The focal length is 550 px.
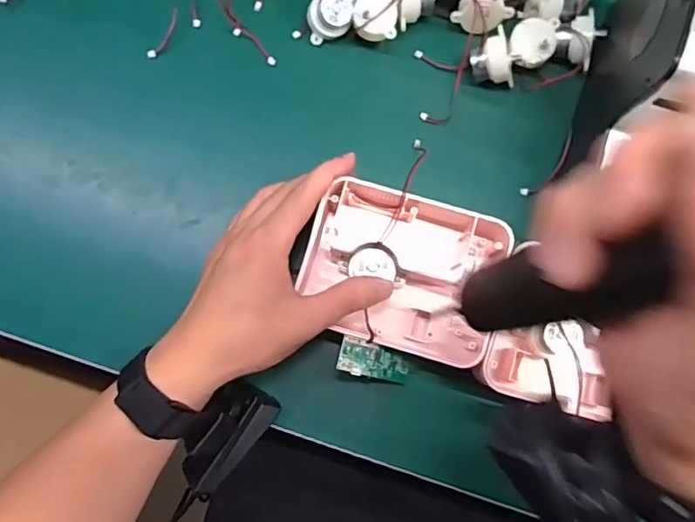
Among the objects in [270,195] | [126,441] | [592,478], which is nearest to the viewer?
[592,478]

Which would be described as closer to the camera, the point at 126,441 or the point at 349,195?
the point at 126,441

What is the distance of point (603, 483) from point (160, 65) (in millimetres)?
389

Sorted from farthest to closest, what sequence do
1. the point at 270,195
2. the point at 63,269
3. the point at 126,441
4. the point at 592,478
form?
1. the point at 63,269
2. the point at 270,195
3. the point at 126,441
4. the point at 592,478

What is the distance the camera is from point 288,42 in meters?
0.41

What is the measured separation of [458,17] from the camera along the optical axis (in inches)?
15.79

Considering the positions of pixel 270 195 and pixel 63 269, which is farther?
pixel 63 269

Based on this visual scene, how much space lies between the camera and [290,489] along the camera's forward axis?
429 millimetres

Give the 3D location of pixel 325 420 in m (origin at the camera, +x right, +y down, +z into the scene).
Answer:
(-0.015, 0.111, 0.382)

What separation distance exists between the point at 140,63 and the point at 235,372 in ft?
0.81

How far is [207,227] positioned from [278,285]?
0.338 ft

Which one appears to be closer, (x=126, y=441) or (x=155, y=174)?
(x=126, y=441)

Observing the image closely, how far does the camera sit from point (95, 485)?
319mm

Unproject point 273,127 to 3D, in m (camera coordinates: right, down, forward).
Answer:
(-0.056, -0.101, 0.410)

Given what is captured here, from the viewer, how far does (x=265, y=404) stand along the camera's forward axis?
35.2cm

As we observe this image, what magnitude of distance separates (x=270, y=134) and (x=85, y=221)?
0.15 m

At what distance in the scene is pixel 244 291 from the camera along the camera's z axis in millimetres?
318

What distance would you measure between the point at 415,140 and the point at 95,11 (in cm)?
26.2

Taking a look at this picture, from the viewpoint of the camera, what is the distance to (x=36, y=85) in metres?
0.41

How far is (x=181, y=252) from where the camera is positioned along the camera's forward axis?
0.40 meters

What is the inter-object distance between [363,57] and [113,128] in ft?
0.64

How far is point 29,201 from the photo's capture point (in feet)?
1.33

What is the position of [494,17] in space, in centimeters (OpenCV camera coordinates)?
(10.8, -17.8, 40.0)
